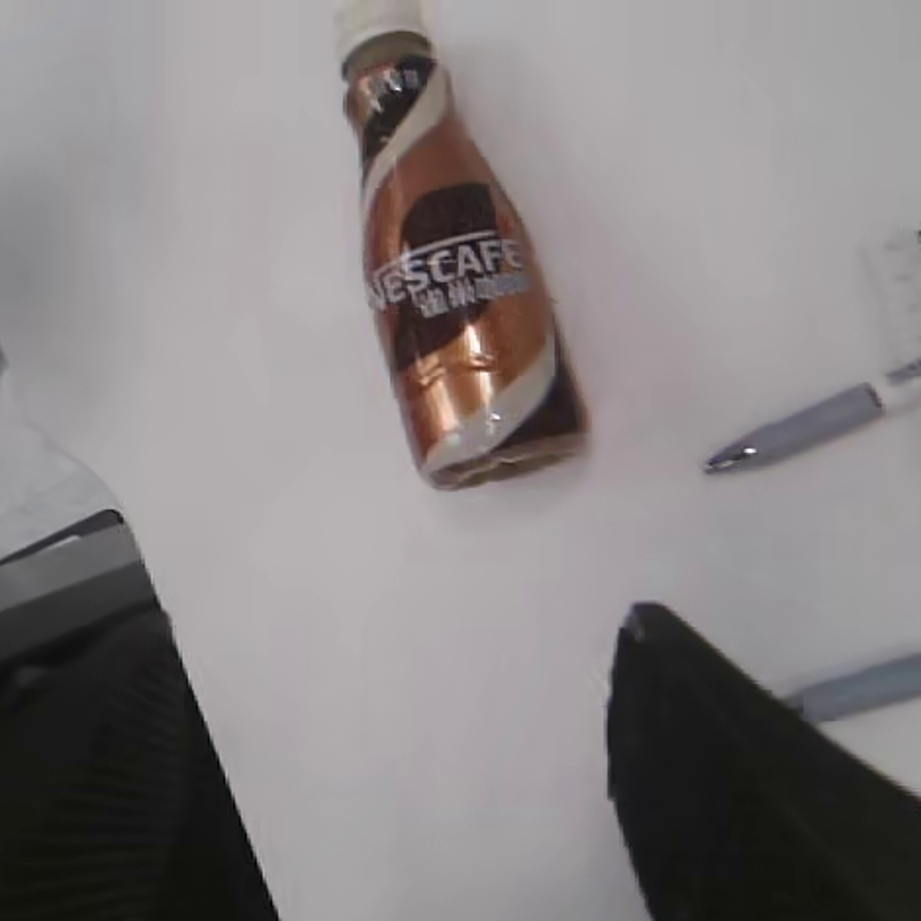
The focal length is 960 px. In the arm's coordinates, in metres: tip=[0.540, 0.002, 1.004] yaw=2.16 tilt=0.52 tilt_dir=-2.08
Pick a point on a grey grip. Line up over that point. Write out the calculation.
Grey grip: at (898, 680)
Spot straight below the gripper: (540, 526)
Gap right in the image ≈ 0.109 m
Gap up in the image ≈ -0.044 m
Image right, in the arm's axes = (cos(yaw), sin(yaw)) = (cos(2.16), sin(2.16)) = (-0.556, 0.831)
Image up, in the arm's axes = (-sin(yaw), cos(yaw)) = (-0.831, -0.556)
Move = gap right · image right + gap up · image up = 0.109 · (-0.556, 0.831) + (-0.044) · (-0.831, -0.556) = (-0.024, 0.115) m
New position = tip + move = (0.540, 0.002) + (-0.024, 0.115) = (0.516, 0.117) m
Length of the move = √((-0.024)² + 0.115²) = 0.117 m
Already lined up (within 0.02 m)? 0.117 ≥ 0.02, so no
